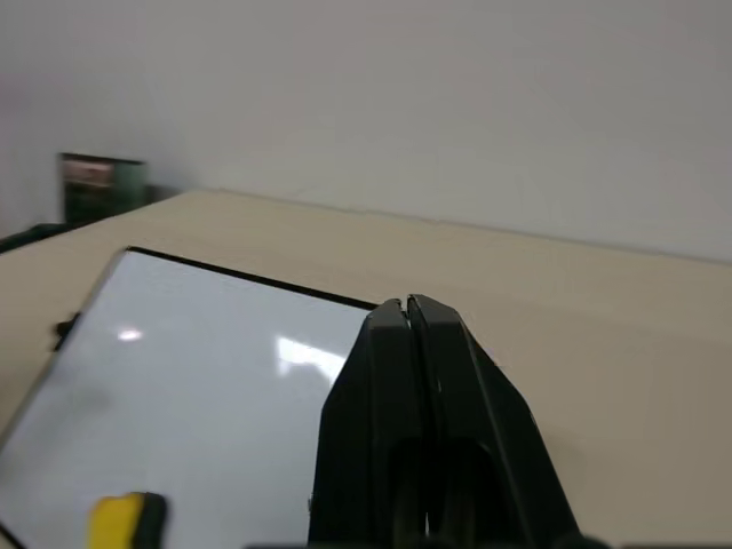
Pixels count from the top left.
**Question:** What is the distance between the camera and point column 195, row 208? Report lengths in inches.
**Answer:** It's roughly 30.8 in from the lens.

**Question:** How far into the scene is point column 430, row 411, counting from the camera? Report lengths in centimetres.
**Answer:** It's 6.7 cm away.

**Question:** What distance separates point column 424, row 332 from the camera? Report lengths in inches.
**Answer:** Depth: 3.0 in.

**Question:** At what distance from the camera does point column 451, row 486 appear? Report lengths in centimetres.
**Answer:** 6.4 cm from the camera.

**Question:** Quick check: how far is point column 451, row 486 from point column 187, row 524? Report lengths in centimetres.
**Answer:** The distance is about 22.0 cm.

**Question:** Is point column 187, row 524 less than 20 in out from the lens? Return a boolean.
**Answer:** True

